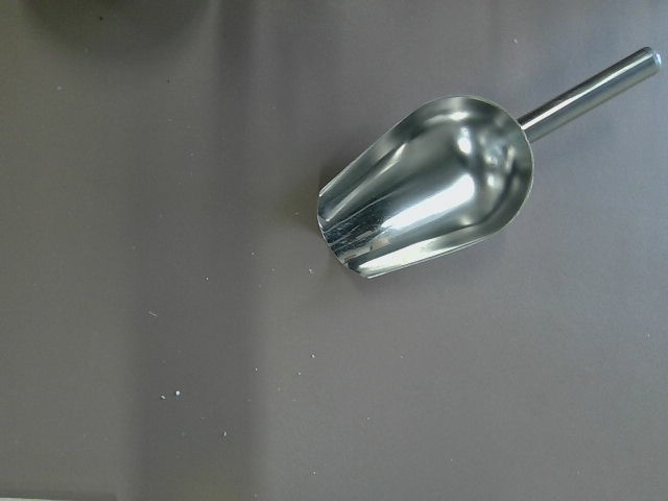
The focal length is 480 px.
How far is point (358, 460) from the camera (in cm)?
35.8
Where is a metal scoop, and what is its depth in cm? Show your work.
Location: (446, 177)
Edges: (452, 97), (527, 194)
Span in the image = sqrt((527 - 452)**2 + (194 - 97)**2) = 123 px
True span ~ 8.1 cm
Depth = focal length * true span / span in the image = 480 * 8.1 / 123 = 31.6 cm
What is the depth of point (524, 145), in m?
0.316
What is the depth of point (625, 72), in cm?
31.2
